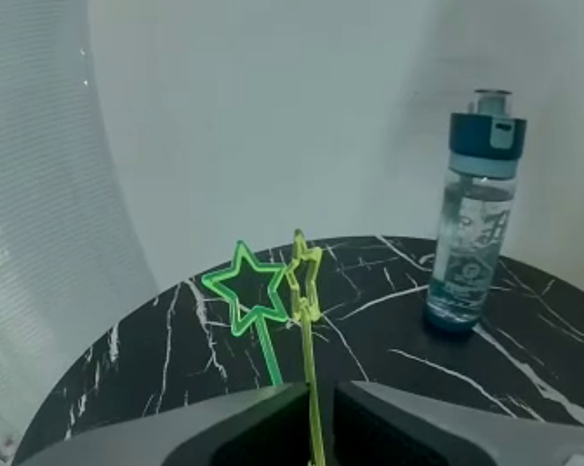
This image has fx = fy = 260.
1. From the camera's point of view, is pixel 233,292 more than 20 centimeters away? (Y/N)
Y.
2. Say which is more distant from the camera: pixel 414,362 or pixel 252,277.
The farther one is pixel 252,277.
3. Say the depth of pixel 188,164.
Estimated at 87.3 centimeters.
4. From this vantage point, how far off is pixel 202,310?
That's 37.6 centimeters.
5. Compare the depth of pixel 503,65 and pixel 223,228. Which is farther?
Pixel 223,228 is further.
